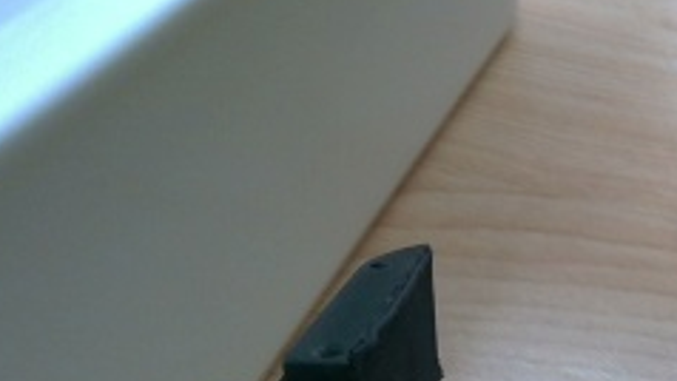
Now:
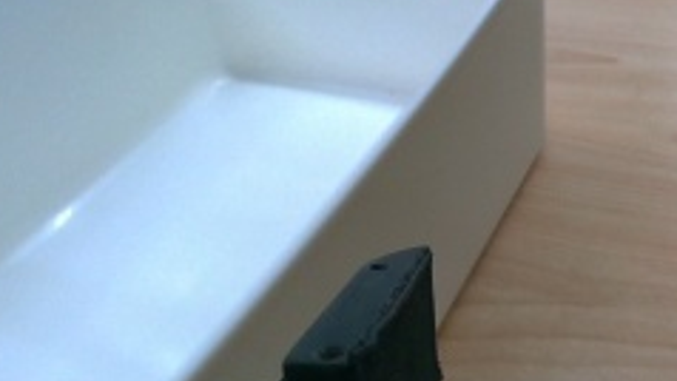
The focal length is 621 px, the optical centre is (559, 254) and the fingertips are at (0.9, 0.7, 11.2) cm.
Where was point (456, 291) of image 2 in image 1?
[402, 175]
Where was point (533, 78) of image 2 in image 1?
out of view
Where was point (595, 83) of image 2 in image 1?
out of view
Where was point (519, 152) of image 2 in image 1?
[484, 32]
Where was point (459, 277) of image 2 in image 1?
[406, 160]
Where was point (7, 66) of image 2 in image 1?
out of view
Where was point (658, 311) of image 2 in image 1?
[635, 206]
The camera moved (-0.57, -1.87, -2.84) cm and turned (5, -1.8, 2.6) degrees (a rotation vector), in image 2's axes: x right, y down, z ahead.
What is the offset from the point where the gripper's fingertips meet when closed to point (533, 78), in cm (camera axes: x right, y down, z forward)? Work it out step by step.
Same point in image 1: out of view, so can't triangulate
Depth by eye ≈ 22.6 cm
Right of the camera = (x - centre x) × depth / focal length = (533 - 559) × 22.6 / 621 = -0.9 cm
Down from the camera = (y - centre y) × depth / focal length = (78 - 254) × 22.6 / 621 = -6.4 cm
Offset = (right, down, depth) - fingertips = (-0.9, -6.4, 22.6) - (0.9, 0.7, 11.2) = (-1.8, -7.1, 11.4) cm
Between the fingers? no
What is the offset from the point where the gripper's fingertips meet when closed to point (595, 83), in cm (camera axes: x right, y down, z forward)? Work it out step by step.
Same point in image 1: out of view, so can't triangulate
Depth by eye ≈ 29.9 cm
Right of the camera = (x - centre x) × depth / focal length = (595 - 559) × 29.9 / 621 = 1.7 cm
Down from the camera = (y - centre y) × depth / focal length = (83 - 254) × 29.9 / 621 = -8.2 cm
Offset = (right, down, depth) - fingertips = (1.7, -8.2, 29.9) - (0.9, 0.7, 11.2) = (0.8, -8.9, 18.7) cm
Between the fingers? no
